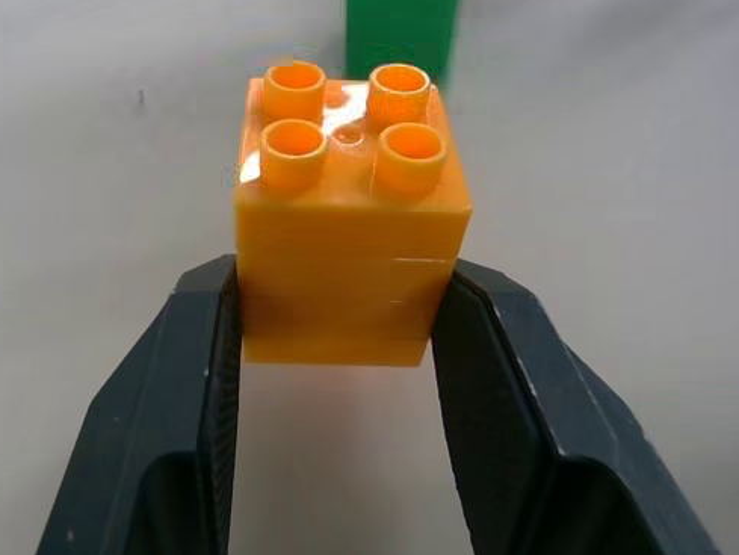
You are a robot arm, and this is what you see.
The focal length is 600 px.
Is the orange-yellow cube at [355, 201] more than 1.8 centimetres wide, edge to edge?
Yes.
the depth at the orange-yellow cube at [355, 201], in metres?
I'd say 0.082 metres.
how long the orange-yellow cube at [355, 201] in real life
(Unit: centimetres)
Around 4.9 centimetres, longest side.
